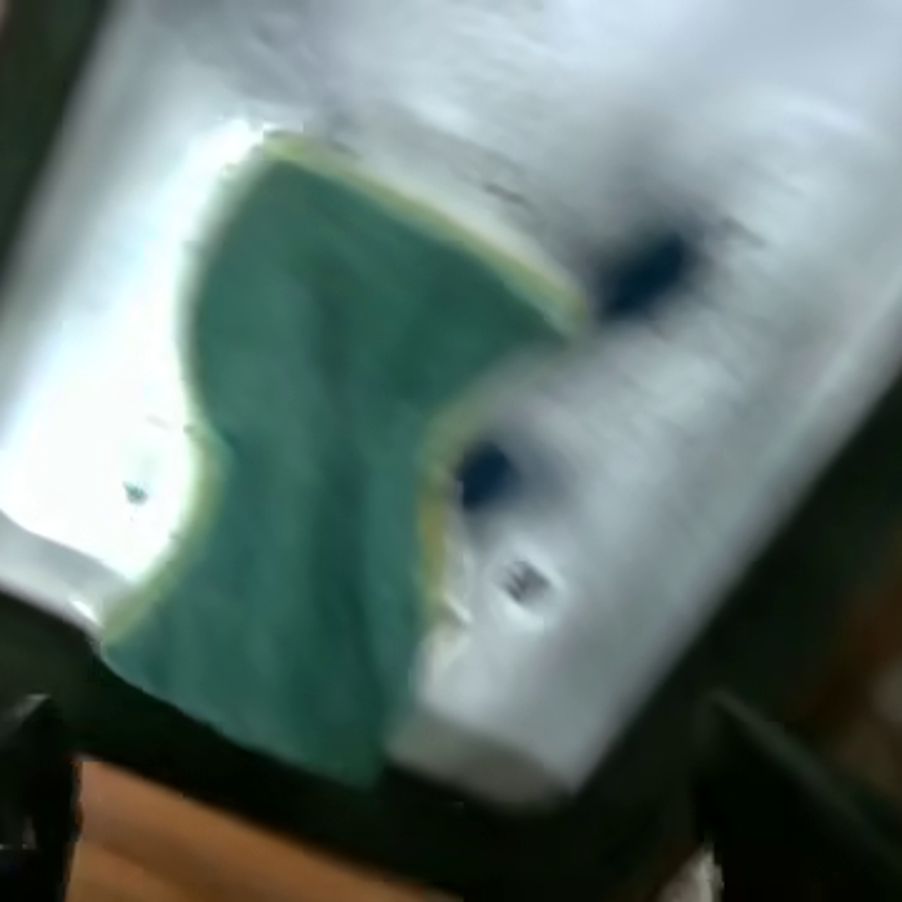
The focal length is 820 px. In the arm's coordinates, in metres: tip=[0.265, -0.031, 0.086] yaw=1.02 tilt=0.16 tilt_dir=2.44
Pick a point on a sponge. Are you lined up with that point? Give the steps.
Sponge: pixel (321, 477)
Spot straight below the gripper: (372, 523)
Offset right in the image ≈ -0.011 m
Offset up in the image ≈ 0.010 m
Image right, in the arm's axes = (cos(yaw), sin(yaw)) = (cos(1.02), sin(1.02)) = (0.523, 0.852)
Image up, in the arm's axes = (-sin(yaw), cos(yaw)) = (-0.852, 0.523)
Move = offset right × image right + offset up × image up = -0.011 × (0.523, 0.852) + 0.010 × (-0.852, 0.523) = (-0.014, -0.004) m
New position = tip + move = (0.265, -0.031) + (-0.014, -0.004) = (0.251, -0.035) m
Length of the move = √((-0.014)² + (-0.004)²) = 0.015 m
Lined up (within 0.02 m)? 0.015 < 0.02, so yes
